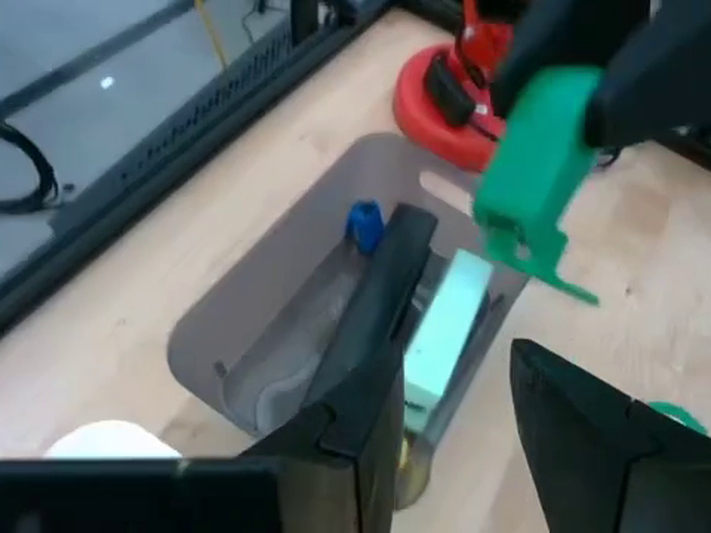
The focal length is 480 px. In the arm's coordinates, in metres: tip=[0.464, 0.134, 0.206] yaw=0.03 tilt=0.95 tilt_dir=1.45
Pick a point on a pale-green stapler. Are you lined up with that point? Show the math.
Pale-green stapler: pixel (439, 329)
Spot straight below the gripper: (360, 494)
Offset right in the picture ~ 0.035 m
Offset up in the picture ~ 0.081 m
Picture right, in the arm's axes = (cos(yaw), sin(yaw)) = (cos(0.03), sin(0.03)) = (1.000, 0.030)
Picture up, in the arm's axes = (-sin(yaw), cos(yaw)) = (-0.030, 1.000)
Move = offset right * picture right + offset up * picture up = 0.035 * (1.000, 0.030) + 0.081 * (-0.030, 1.000) = (0.033, 0.082) m
Target = tip + move = (0.464, 0.134) + (0.033, 0.082) = (0.497, 0.216) m
Distance to move = sqrt(0.033**2 + 0.082**2) = 0.088 m
Lined up (within 0.02 m)? 0.088 >= 0.02, so no
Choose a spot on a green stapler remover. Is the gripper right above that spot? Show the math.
Green stapler remover: pixel (535, 163)
Spot straight below the gripper: (360, 494)
Offset right in the picture ~ 0.007 m
Offset up in the picture ~ 0.024 m
Picture right, in the arm's axes = (cos(yaw), sin(yaw)) = (cos(0.03), sin(0.03)) = (1.000, 0.030)
Picture up, in the arm's axes = (-sin(yaw), cos(yaw)) = (-0.030, 1.000)
Move = offset right * picture right + offset up * picture up = 0.007 * (1.000, 0.030) + 0.024 * (-0.030, 1.000) = (0.006, 0.024) m
Target = tip + move = (0.464, 0.134) + (0.006, 0.024) = (0.470, 0.158) m
Distance to move = sqrt(0.006**2 + 0.024**2) = 0.025 m
Lined up (within 0.02 m)? 0.025 >= 0.02, so no
